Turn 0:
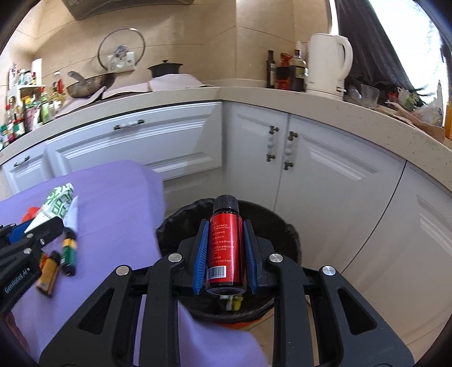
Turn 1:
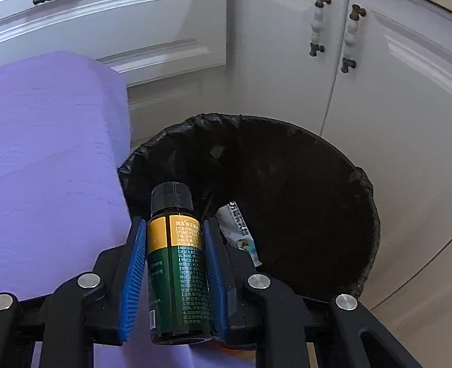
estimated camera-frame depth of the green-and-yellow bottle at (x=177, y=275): 10.1 centimeters
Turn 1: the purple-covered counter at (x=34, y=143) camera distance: 19.8 centimeters
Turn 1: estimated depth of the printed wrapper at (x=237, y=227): 39.1 centimeters
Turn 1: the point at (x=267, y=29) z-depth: 58.2 centimeters
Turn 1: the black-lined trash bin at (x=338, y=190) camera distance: 31.6 centimeters
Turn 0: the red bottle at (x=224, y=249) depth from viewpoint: 9.8 centimeters
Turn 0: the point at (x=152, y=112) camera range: 57.0 centimeters
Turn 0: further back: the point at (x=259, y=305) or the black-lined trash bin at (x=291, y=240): the black-lined trash bin at (x=291, y=240)
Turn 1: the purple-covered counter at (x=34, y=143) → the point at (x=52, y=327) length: 19.6 centimeters
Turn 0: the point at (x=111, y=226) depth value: 21.3 centimeters
